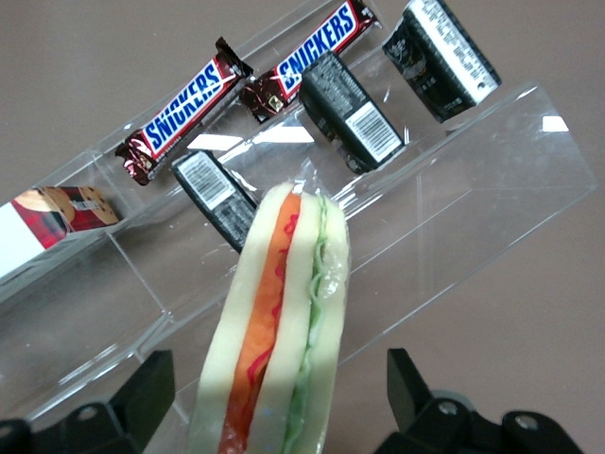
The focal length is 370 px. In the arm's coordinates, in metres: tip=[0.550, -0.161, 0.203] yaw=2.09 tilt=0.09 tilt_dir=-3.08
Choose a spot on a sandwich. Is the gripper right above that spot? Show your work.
Sandwich: at (266, 387)
Spot straight below the gripper: (283, 352)
Offset right in the image ≈ -0.007 m
Offset up in the image ≈ -0.005 m
Image right, in the arm's axes = (cos(yaw), sin(yaw)) = (cos(2.09), sin(2.09)) = (-0.496, 0.868)
Image up, in the arm's axes = (-sin(yaw), cos(yaw)) = (-0.868, -0.496)
Move = offset right × image right + offset up × image up = -0.007 × (-0.496, 0.868) + (-0.005) × (-0.868, -0.496) = (0.008, -0.004) m
New position = tip + move = (0.550, -0.161) + (0.008, -0.004) = (0.558, -0.165) m
Distance to move = √(0.008² + (-0.004)²) = 0.009 m
Lined up (within 0.02 m)? 0.009 < 0.02, so yes
